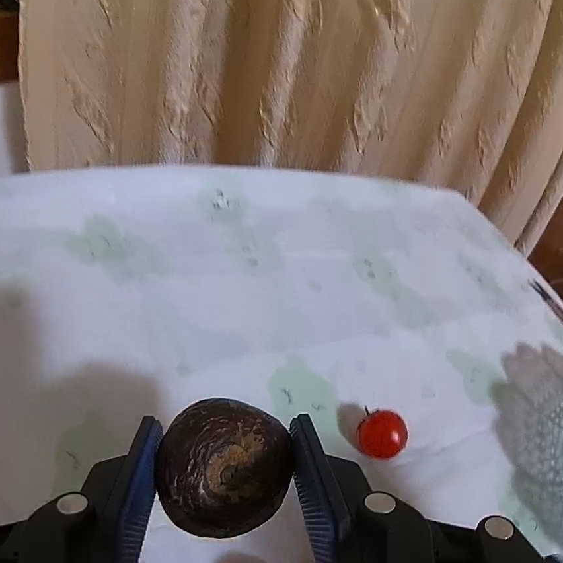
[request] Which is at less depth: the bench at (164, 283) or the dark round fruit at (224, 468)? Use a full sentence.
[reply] In the depth comparison of the bench at (164, 283) and the dark round fruit at (224, 468), the closer one is the dark round fruit.
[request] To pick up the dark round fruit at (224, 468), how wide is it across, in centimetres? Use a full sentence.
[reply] The real-world width of the dark round fruit at (224, 468) is close to 3.8 centimetres.
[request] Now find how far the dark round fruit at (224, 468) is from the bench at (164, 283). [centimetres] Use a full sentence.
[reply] The real-world distance between the bench at (164, 283) and the dark round fruit at (224, 468) is approximately 19.1 centimetres.
